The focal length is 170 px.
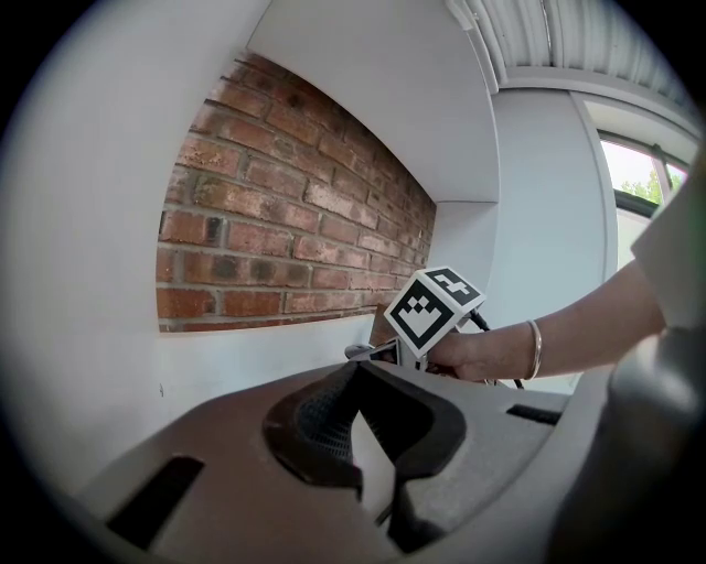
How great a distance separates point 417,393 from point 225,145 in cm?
37.5

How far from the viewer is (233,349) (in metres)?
0.196

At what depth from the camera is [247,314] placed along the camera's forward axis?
0.278m

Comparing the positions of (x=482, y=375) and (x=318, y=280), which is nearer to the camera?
(x=482, y=375)

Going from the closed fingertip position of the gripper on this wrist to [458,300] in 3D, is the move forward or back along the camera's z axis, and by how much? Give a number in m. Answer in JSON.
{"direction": "forward", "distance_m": 0.030}

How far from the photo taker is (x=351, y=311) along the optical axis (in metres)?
0.481

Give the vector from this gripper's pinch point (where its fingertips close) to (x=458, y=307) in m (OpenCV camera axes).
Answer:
(0.083, -0.029, 0.021)

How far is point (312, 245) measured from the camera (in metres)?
0.347

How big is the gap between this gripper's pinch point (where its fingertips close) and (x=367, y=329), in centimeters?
31.5

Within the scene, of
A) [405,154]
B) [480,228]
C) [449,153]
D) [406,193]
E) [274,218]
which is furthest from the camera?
[406,193]

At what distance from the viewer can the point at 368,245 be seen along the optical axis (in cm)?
47.4

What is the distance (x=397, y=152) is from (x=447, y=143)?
0.414 feet

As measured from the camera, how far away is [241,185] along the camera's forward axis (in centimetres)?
22.2

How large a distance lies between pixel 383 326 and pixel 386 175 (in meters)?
0.445

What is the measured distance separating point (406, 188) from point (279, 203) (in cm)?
47.1

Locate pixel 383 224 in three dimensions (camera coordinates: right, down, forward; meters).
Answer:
(0.091, -0.175, 0.499)

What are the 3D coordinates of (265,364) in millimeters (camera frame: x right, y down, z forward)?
(-143, 136, 234)

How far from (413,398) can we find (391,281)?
551mm

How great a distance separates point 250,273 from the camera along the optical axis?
27.0 centimetres

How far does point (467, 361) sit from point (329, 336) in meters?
0.247

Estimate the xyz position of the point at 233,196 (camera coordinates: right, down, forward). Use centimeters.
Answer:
(-19.5, -13.6, 21.9)

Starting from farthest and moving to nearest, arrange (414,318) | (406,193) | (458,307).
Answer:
(406,193) → (414,318) → (458,307)

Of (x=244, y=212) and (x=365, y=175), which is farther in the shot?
(x=365, y=175)

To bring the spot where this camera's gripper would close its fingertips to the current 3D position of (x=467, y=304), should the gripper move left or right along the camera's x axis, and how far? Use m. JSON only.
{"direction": "right", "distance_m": 0.098}

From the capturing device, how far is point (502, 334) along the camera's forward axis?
0.134m

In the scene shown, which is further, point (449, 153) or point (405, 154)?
point (405, 154)

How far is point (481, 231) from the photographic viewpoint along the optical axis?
0.468 metres
